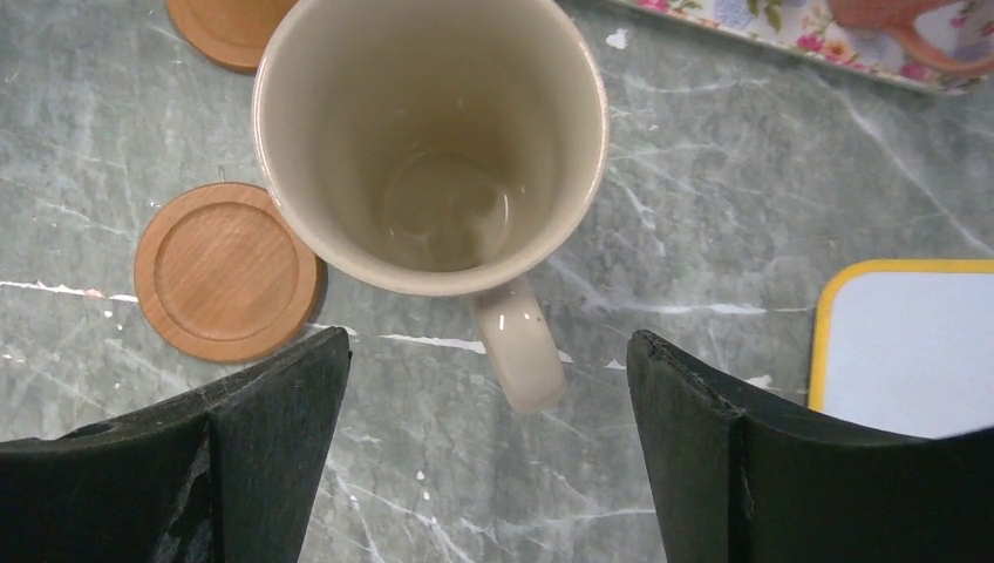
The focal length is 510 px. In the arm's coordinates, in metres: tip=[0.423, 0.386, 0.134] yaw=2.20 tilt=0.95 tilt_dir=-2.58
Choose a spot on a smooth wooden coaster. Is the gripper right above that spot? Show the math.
Smooth wooden coaster: pixel (225, 269)
Where the gripper would land: (486, 343)
Error right in the image ≈ -0.126 m
Error up in the image ≈ 0.031 m
Image right, in the arm's axes = (cos(yaw), sin(yaw)) = (cos(2.20), sin(2.20)) = (-0.589, 0.808)
Image up, in the arm's axes = (-sin(yaw), cos(yaw)) = (-0.808, -0.589)
Move = error right * image right + error up * image up = -0.126 * (-0.589, 0.808) + 0.031 * (-0.808, -0.589) = (0.049, -0.120) m
Target = tip + move = (0.423, 0.386) + (0.049, -0.120) = (0.472, 0.266) m
Length of the move = sqrt(0.049^2 + (-0.120)^2) = 0.130 m
Lined up (within 0.02 m)? 0.130 >= 0.02, so no
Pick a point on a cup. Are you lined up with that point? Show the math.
Cup: pixel (429, 102)
Where the gripper would land: (486, 343)
Error right in the image ≈ -0.022 m
Error up in the image ≈ 0.096 m
Image right, in the arm's axes = (cos(yaw), sin(yaw)) = (cos(2.20), sin(2.20)) = (-0.589, 0.808)
Image up, in the arm's axes = (-sin(yaw), cos(yaw)) = (-0.808, -0.589)
Move = error right * image right + error up * image up = -0.022 * (-0.589, 0.808) + 0.096 * (-0.808, -0.589) = (-0.065, -0.074) m
Target = tip + move = (0.423, 0.386) + (-0.065, -0.074) = (0.358, 0.312) m
Length of the move = sqrt((-0.065)^2 + (-0.074)^2) = 0.098 m
Lined up (within 0.02 m)? 0.098 >= 0.02, so no
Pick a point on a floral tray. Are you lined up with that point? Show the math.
Floral tray: pixel (791, 26)
Where the gripper would land: (486, 343)
Error right in the image ≈ 0.179 m
Error up in the image ≈ 0.175 m
Image right, in the arm's axes = (cos(yaw), sin(yaw)) = (cos(2.20), sin(2.20)) = (-0.589, 0.808)
Image up, in the arm's axes = (-sin(yaw), cos(yaw)) = (-0.808, -0.589)
Move = error right * image right + error up * image up = 0.179 * (-0.589, 0.808) + 0.175 * (-0.808, -0.589) = (-0.247, 0.042) m
Target = tip + move = (0.423, 0.386) + (-0.247, 0.042) = (0.176, 0.428) m
Length of the move = sqrt((-0.247)^2 + 0.042^2) = 0.251 m
Lined up (within 0.02 m)? 0.251 >= 0.02, so no
